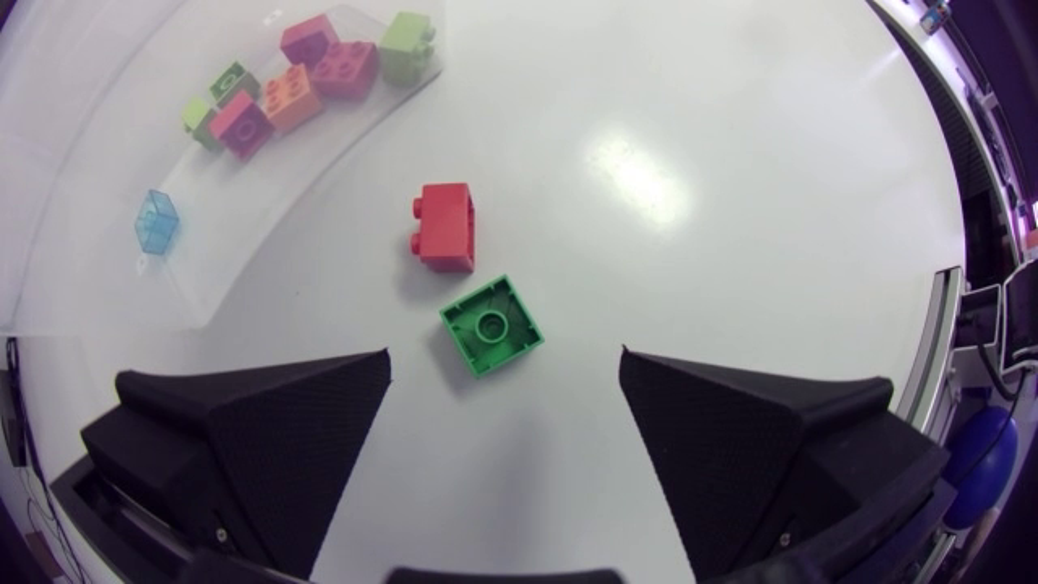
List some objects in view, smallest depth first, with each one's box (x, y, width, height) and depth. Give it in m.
green toy brick: [209, 62, 52, 47]; 0.090 m
red toy brick: [281, 15, 58, 53]; 0.106 m
red toy brick: [209, 89, 65, 72]; 0.111 m
orange toy brick: [264, 63, 59, 70]; 0.124 m
red toy brick: [311, 42, 69, 57]; 0.139 m
red toy brick: [410, 183, 65, 90]; 0.143 m
green toy brick: [441, 276, 102, 102]; 0.153 m
lime green toy brick: [380, 11, 56, 75]; 0.159 m

